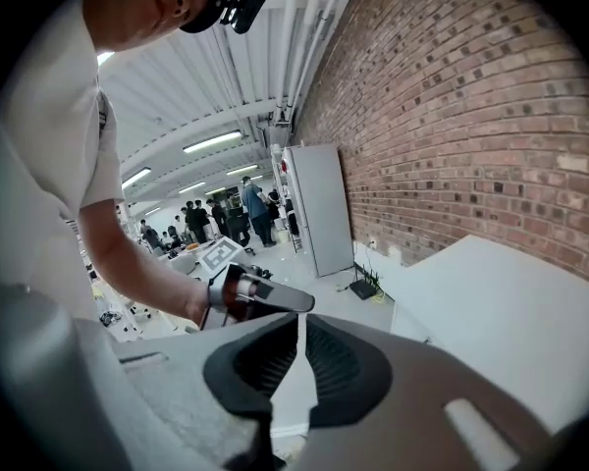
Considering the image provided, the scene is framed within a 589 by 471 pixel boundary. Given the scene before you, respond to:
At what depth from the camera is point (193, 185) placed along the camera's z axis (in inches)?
170.44

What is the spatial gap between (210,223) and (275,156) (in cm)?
314.6

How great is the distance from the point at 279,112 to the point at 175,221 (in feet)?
15.73

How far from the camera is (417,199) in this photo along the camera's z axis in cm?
73.9

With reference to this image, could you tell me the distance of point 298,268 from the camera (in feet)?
7.01

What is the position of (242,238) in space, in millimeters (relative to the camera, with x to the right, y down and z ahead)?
(-1077, 70, 3042)

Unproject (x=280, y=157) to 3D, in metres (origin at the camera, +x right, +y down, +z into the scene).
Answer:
(-0.285, -1.507, 2.699)

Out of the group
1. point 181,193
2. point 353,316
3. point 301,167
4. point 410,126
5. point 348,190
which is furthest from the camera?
point 181,193

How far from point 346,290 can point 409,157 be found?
51.02 inches

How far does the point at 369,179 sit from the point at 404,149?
1.519ft

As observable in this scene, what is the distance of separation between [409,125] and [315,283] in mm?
1685

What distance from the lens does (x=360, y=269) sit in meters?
1.66

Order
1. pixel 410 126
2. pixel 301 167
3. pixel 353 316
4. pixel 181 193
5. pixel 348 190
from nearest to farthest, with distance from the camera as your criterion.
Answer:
pixel 410 126
pixel 353 316
pixel 301 167
pixel 348 190
pixel 181 193

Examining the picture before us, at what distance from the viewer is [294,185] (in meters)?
1.49

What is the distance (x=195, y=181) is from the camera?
4334mm

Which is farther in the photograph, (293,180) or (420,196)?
(293,180)

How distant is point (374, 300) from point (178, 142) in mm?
4442

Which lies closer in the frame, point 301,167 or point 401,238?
point 401,238

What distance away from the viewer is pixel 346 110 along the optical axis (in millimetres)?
1125

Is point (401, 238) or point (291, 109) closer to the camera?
point (401, 238)

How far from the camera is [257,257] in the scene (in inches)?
115.90

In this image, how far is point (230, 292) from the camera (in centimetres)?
19.3

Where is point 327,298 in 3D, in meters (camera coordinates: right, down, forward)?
(0.325, 0.636, 1.402)
